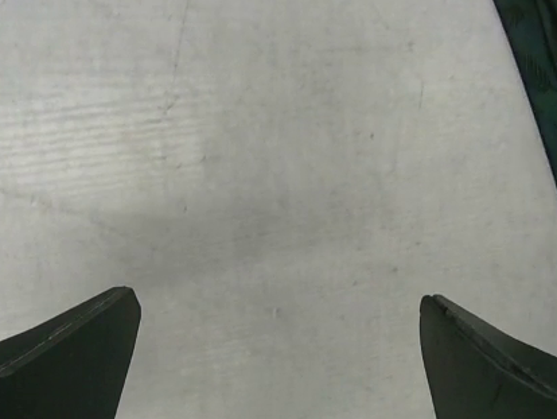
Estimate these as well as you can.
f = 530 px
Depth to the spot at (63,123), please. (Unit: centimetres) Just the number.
24.7

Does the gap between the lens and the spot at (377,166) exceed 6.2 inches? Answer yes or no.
yes

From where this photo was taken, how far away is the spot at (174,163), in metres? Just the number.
0.261

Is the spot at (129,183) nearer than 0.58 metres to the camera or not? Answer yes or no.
yes

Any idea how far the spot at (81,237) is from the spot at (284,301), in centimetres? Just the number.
10.5

